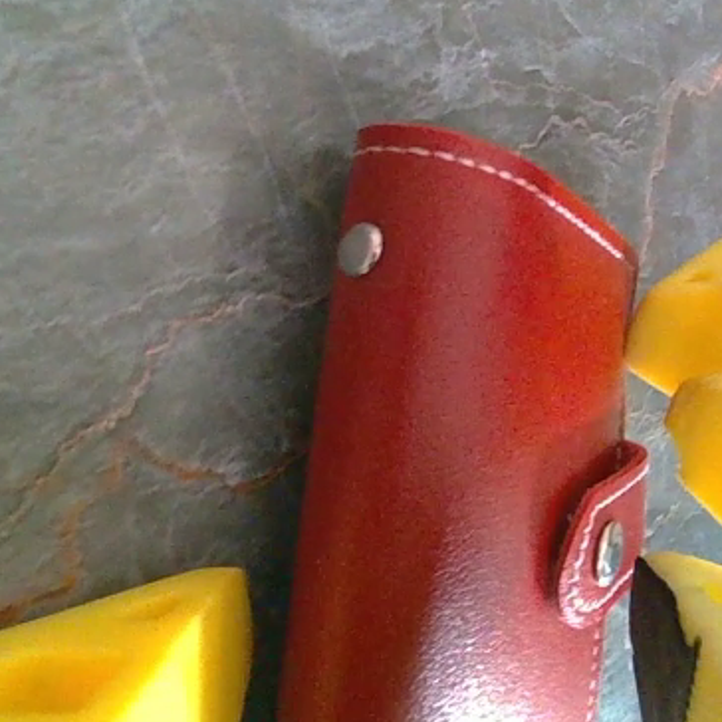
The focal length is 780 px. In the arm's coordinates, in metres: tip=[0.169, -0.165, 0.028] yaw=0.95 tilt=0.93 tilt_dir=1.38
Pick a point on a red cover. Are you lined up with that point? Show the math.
Red cover: pixel (473, 469)
Spot straight below the gripper: (440, 596)
Error right in the image ≈ 0.005 m
Error up in the image ≈ 0.015 m
Image right, in the arm's axes = (cos(yaw), sin(yaw)) = (cos(0.95), sin(0.95)) = (0.582, 0.813)
Image up, in the arm's axes = (-sin(yaw), cos(yaw)) = (-0.813, 0.582)
Move = error right × image right + error up × image up = 0.005 × (0.582, 0.813) + 0.015 × (-0.813, 0.582) = (-0.009, 0.013) m
New position = tip + move = (0.169, -0.165) + (-0.009, 0.013) = (0.160, -0.152) m
Length of the move = √((-0.009)² + 0.013²) = 0.016 m
Lined up (within 0.02 m)? 0.016 < 0.02, so yes
